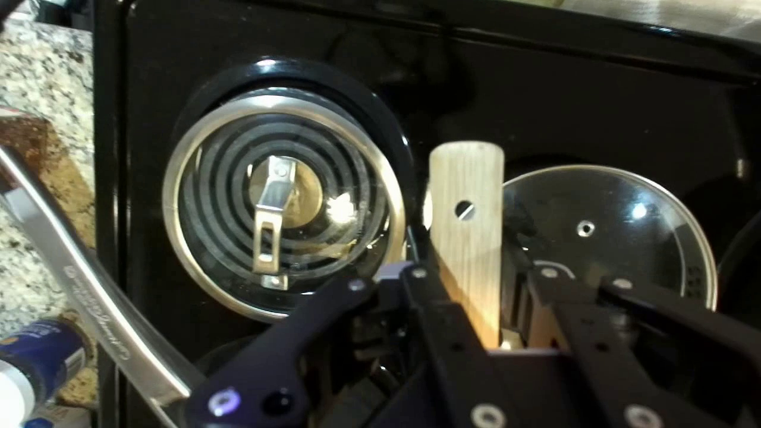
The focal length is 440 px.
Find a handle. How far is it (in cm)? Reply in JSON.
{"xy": [466, 162], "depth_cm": 15.0}
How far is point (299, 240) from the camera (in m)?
0.323
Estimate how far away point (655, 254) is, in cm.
30.8
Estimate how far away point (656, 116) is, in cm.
31.1
